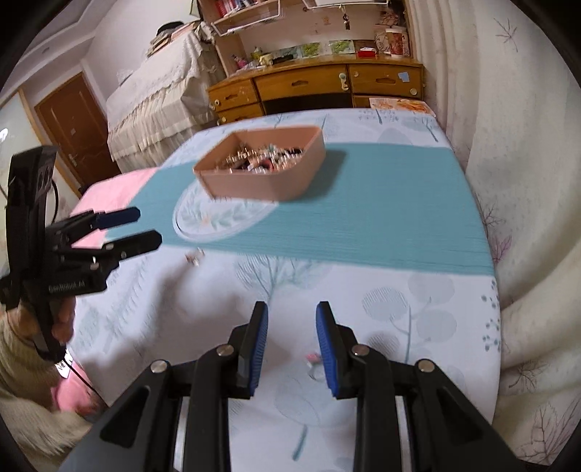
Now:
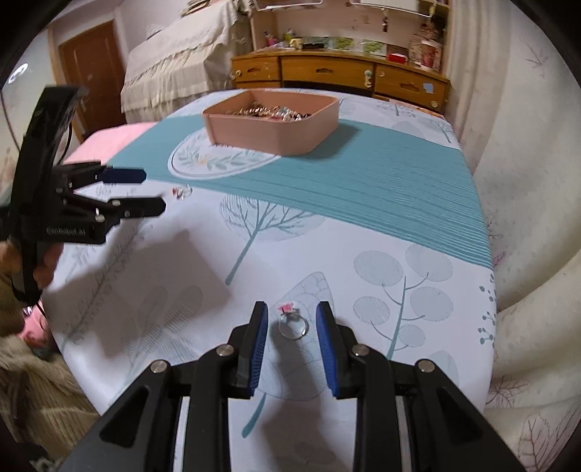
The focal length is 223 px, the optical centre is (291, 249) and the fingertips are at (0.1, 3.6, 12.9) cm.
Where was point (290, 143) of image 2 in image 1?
[285, 190]
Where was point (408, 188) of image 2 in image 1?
[404, 211]
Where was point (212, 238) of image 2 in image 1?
[234, 302]
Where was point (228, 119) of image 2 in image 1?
[220, 176]
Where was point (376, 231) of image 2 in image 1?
[379, 268]
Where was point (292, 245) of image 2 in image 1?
[306, 297]
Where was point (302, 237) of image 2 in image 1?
[314, 289]
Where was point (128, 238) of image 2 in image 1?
[157, 308]
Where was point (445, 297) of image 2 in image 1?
[448, 316]
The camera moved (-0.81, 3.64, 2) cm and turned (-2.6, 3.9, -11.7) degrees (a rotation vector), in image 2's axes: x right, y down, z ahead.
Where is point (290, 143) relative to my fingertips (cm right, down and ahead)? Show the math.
Same point in image 1: (285, 190)
Lens distortion: too large to triangulate
Depth by eye ~ 23.1 cm
Right of the camera ~ -0.1 cm
Down from the camera ~ -12.0 cm
From the fingertips = (right, down, depth) - fingertips = (-0.1, -12.0, 23.1) - (0.1, 3.6, 12.9) = (-0.2, -15.6, 10.2) cm
Between the fingers? no
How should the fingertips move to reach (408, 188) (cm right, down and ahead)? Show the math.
Same point in image 1: (404, 211)
Lens distortion: too large to triangulate
Depth by eye ~ 20.3 cm
Right of the camera ~ 12.2 cm
Down from the camera ~ -6.4 cm
From the fingertips = (right, down, depth) - fingertips = (12.2, -6.4, 20.3) - (0.1, 3.6, 12.9) = (12.1, -10.0, 7.4) cm
Between the fingers? no
